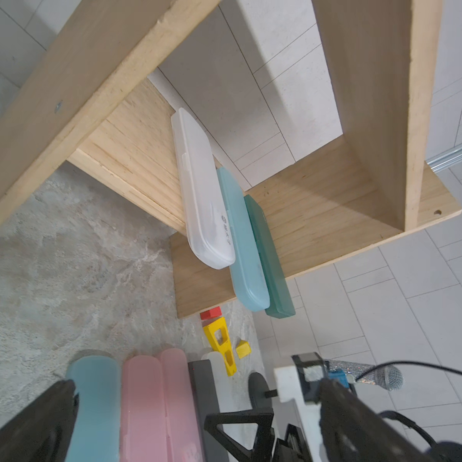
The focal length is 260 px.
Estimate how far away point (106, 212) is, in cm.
47.5
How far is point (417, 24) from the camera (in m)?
0.14
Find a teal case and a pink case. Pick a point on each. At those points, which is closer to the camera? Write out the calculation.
Teal case: at (248, 276), depth: about 30.8 cm
Pink case: at (183, 437), depth: about 42.2 cm
Depths: 30.8 < 42.2
Closer: teal case
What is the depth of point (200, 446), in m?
0.44
